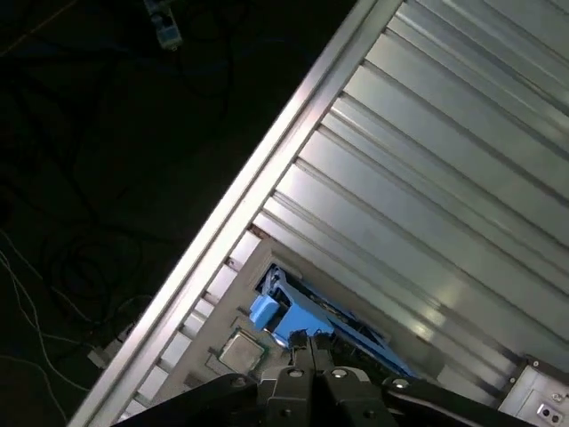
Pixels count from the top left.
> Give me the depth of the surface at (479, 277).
Along the camera's viewing axis, the surface at (479, 277) is 34.4 cm out.
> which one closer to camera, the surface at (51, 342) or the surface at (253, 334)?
In this photo, of the surface at (51, 342) and the surface at (253, 334), the one closer to the camera is the surface at (253, 334).
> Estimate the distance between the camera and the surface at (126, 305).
The camera depth at the surface at (126, 305) is 114.3 cm.
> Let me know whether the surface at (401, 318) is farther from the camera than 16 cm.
yep
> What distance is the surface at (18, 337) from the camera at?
The surface at (18, 337) appears at a camera distance of 114.6 cm.
